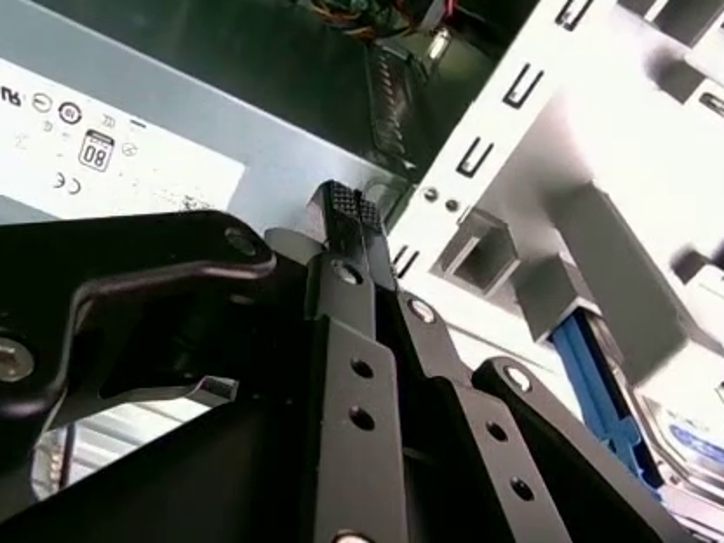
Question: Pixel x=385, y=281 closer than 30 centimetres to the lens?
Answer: Yes.

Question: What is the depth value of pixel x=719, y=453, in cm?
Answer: 33 centimetres.

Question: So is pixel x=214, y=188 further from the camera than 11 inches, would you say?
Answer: No.

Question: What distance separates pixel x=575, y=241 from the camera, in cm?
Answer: 37 centimetres.

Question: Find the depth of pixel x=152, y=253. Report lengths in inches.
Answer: 4 inches.

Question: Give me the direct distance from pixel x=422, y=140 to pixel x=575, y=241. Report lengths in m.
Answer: 0.16 metres.

